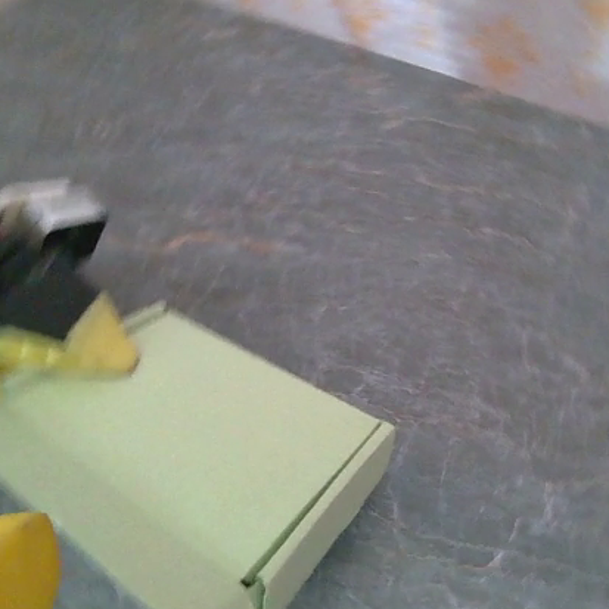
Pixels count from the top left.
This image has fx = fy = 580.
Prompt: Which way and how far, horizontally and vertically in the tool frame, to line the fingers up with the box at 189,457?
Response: 65mm to the left, 87mm down.

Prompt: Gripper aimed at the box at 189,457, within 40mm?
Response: No.

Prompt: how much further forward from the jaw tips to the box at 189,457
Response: ~125mm.

